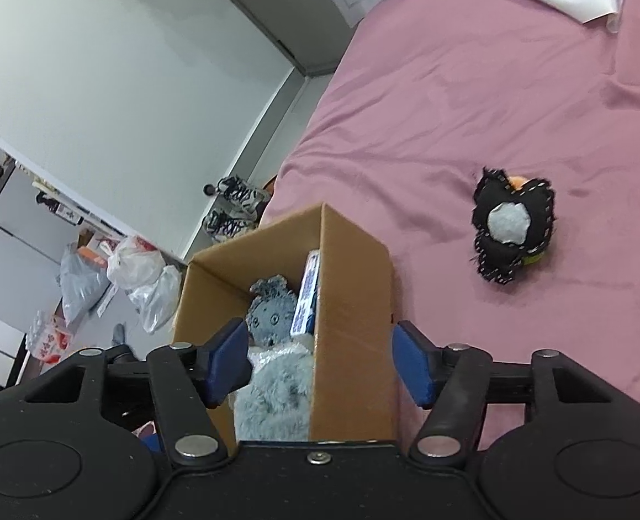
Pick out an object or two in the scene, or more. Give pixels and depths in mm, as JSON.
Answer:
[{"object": "box", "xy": [352, 306], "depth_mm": 243}, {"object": "black plush", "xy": [512, 229], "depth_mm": 214}]

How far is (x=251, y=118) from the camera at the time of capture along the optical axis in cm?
143.4

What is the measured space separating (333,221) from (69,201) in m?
1.336

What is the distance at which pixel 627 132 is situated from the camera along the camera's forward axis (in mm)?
220

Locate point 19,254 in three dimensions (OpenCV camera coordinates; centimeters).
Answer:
(-163.8, 0.2, 182.0)

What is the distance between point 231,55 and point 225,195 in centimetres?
53.5

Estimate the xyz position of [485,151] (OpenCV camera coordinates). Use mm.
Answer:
(132, -84, 301)

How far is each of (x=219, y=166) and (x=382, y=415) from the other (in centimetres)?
127.8

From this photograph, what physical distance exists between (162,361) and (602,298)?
0.744ft

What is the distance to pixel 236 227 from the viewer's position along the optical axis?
117.3 centimetres

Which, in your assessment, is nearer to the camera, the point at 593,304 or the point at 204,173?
the point at 593,304

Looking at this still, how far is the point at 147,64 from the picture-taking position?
1.127 metres

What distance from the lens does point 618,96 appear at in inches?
9.00

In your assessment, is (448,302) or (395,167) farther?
(395,167)

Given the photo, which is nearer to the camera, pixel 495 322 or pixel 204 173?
pixel 495 322

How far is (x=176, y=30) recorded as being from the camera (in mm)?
1162

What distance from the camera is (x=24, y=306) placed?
1880mm

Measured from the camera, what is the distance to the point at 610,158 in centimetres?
22.4
